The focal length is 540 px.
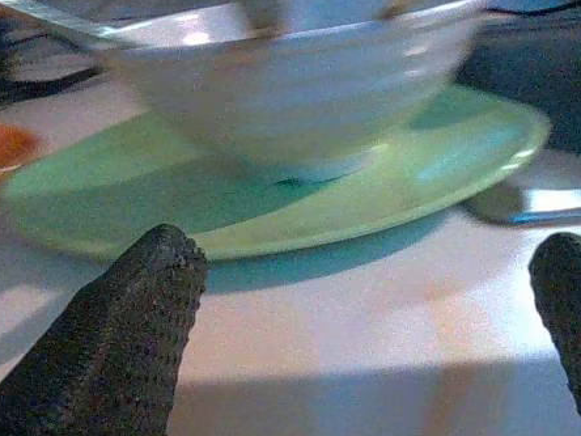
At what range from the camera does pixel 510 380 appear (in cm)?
14.1

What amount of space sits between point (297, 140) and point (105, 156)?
121 millimetres

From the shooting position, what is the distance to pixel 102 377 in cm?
6.6

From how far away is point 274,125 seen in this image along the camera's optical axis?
7.11 inches

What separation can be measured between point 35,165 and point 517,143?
0.215 m

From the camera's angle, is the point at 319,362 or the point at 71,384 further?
the point at 319,362

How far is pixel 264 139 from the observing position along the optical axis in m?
0.187

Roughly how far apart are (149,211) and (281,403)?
0.100 m

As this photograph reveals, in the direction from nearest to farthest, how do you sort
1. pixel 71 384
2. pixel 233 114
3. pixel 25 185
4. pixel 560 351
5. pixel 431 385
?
pixel 71 384
pixel 560 351
pixel 431 385
pixel 233 114
pixel 25 185

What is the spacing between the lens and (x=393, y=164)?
0.222 metres

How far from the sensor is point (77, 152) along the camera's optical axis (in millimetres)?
269

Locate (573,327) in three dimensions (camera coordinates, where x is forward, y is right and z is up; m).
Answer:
(0.083, 0.046, -0.018)

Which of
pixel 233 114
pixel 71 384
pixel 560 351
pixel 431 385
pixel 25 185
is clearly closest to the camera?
pixel 71 384

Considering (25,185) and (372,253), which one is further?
(25,185)

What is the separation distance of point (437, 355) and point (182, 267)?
0.080 metres

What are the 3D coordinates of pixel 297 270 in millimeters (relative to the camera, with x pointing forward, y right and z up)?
(179, 2, -18)

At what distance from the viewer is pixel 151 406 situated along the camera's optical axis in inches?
3.07

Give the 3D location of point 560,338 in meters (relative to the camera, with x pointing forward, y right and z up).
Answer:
(0.088, 0.046, -0.021)

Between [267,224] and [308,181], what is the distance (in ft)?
0.111

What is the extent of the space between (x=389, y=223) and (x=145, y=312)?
0.343 feet

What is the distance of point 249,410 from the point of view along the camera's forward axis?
0.491 feet

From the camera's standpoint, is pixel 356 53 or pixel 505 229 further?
pixel 505 229

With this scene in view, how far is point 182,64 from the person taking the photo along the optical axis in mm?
165
